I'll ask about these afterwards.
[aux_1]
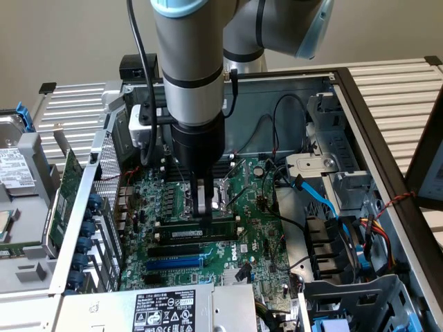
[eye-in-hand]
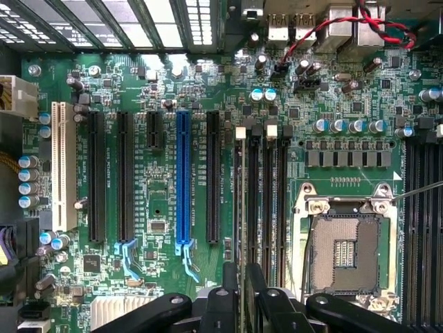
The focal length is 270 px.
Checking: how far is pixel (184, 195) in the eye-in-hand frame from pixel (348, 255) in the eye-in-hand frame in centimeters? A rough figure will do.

13 centimeters

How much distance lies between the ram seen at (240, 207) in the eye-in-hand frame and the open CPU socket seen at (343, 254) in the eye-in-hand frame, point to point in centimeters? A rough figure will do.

8 centimeters

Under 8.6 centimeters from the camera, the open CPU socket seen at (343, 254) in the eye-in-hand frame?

No

